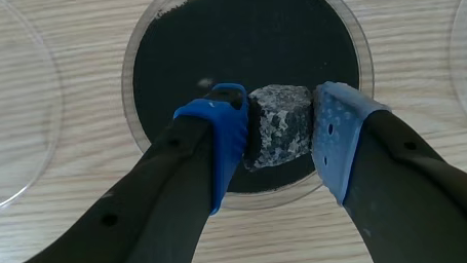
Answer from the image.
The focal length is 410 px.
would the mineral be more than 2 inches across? no
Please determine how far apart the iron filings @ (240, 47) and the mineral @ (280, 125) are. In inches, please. about 1.5 inches
